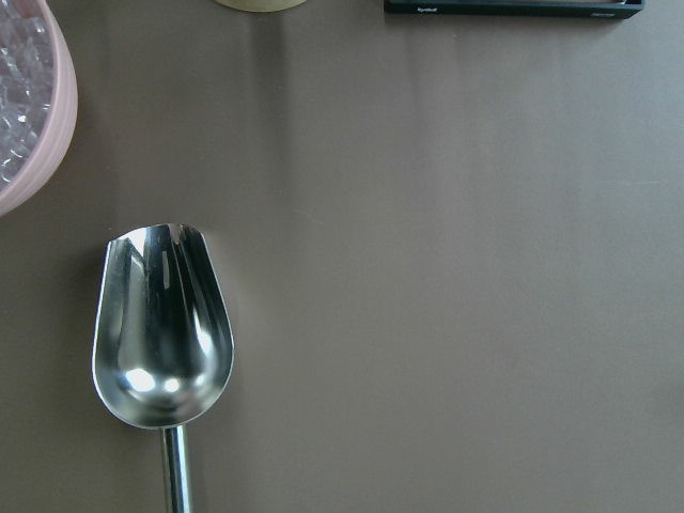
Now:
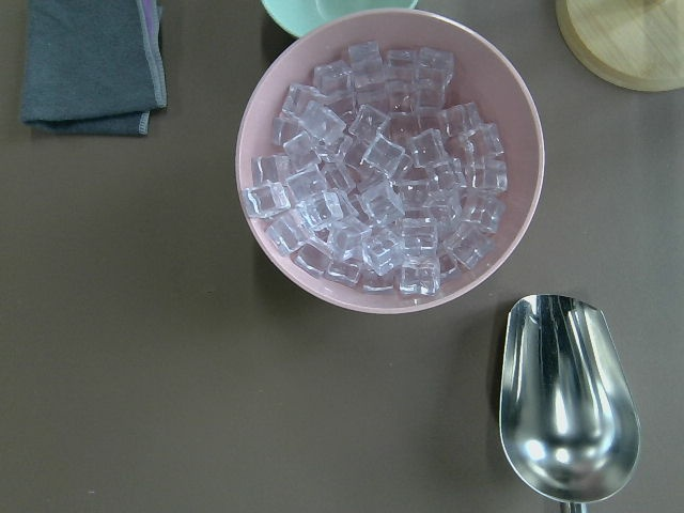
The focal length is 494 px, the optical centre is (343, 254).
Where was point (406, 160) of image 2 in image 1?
out of view
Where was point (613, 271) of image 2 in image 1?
[232, 197]
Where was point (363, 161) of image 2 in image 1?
out of view
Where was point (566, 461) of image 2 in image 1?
[175, 390]
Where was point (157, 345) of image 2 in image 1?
out of view
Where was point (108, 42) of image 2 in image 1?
out of view
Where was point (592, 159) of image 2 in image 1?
[204, 83]
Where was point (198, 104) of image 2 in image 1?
out of view
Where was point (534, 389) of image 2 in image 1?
[140, 321]
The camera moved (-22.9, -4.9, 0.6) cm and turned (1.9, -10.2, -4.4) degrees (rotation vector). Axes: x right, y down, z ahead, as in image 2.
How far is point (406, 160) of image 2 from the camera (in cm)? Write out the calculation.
Match in image 1: out of view, so can't triangulate
Depth: about 36.7 cm
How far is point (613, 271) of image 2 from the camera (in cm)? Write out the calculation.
Match in image 1: (232, 197)
Lens distortion: small
With the camera's turn undone = (232, 197) rotated by (-1.9, 10.2, 4.4) degrees = (326, 210)
Disparity in x = 326 - 613 = -287 px
Pixels from centre = 326 - 343 = -17 px
Depth = (focal length * move right - pixels from centre * move ahead) / disparity = (494 * (-22.9) - (-17) * 0.6) / (-287) = (-11312.6 - (-10.2)) / (-287) = -11302.4 / (-287) = 39.4 cm
